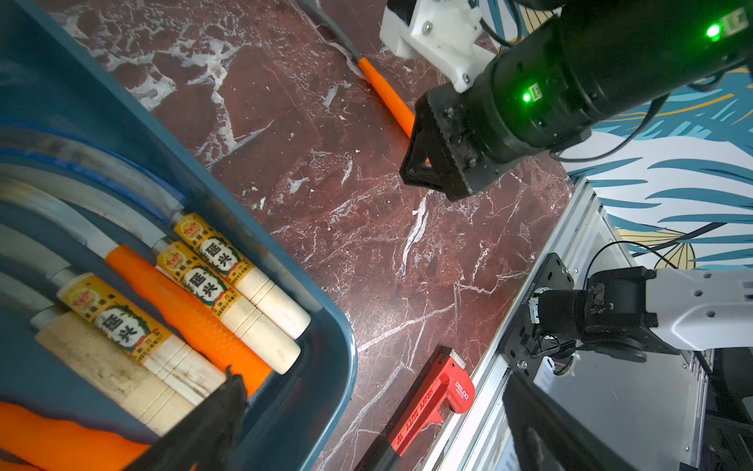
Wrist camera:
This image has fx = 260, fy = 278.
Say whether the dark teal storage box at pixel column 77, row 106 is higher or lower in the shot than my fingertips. higher
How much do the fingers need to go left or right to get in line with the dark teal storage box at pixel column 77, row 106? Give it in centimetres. left by 22.5 cm
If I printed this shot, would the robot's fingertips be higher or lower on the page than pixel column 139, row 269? lower
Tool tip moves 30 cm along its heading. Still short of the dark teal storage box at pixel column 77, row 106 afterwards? no
